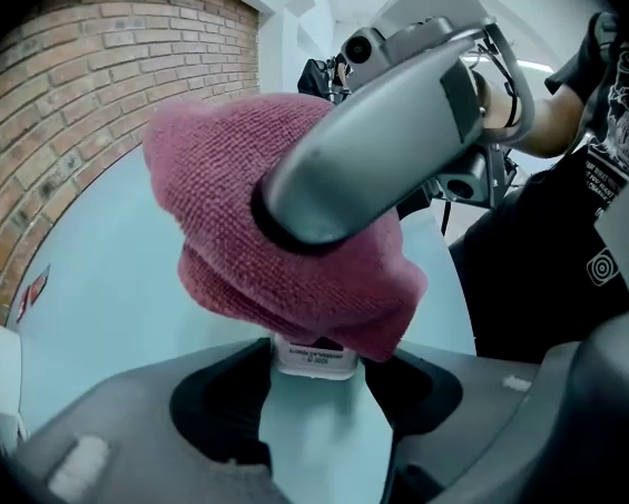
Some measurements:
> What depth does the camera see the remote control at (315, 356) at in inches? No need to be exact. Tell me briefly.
3 in, roughly.
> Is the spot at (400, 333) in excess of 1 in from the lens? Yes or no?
Yes
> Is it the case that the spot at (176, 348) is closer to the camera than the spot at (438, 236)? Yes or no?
Yes
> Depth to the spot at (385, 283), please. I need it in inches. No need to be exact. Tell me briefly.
Close to 3 in.
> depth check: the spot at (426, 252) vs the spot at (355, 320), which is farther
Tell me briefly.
The more distant is the spot at (426, 252).
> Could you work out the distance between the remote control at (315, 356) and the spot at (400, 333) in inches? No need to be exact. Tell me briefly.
About 2 in apart.
